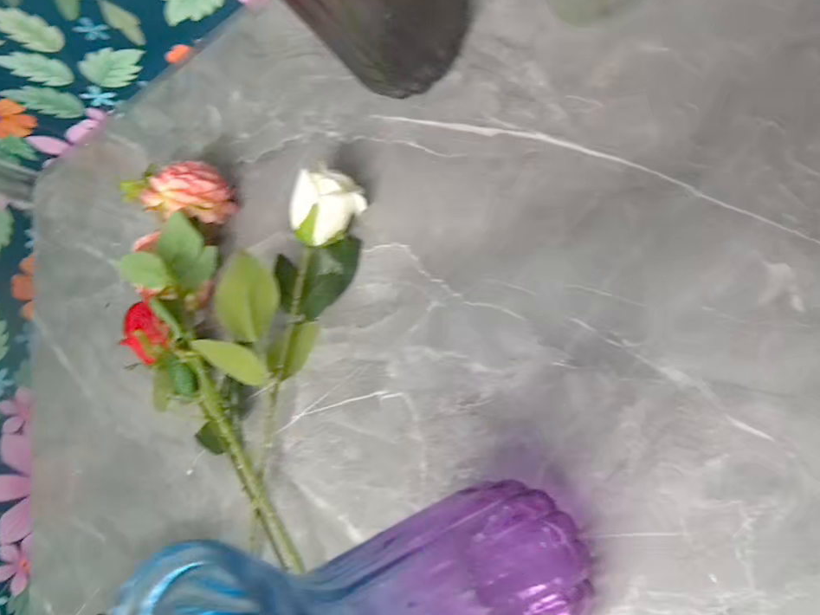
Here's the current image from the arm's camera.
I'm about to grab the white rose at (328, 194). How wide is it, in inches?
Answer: 1.8 in
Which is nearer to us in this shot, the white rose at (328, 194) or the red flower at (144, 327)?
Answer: the white rose
